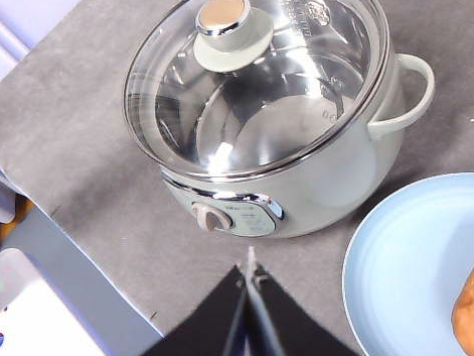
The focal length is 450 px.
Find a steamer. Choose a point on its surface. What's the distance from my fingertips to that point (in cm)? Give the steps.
Where the fingertips would meet: at (248, 274), depth ≈ 13.4 cm
Steamer: at (351, 164), depth ≈ 36.6 cm
Forward = object depth − fingertip depth = 36.6 − 13.4 = 23.2 cm
Right of the fingertips ≈ 8.3 cm
Down from the fingertips ≈ -4.4 cm
Total distance = √(forward² + right² + down²) = √(23.2² + 8.3² + (-4.4)²) = 25.0 cm
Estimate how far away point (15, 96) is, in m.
0.734
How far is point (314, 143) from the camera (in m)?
0.341
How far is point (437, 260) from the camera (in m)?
0.393
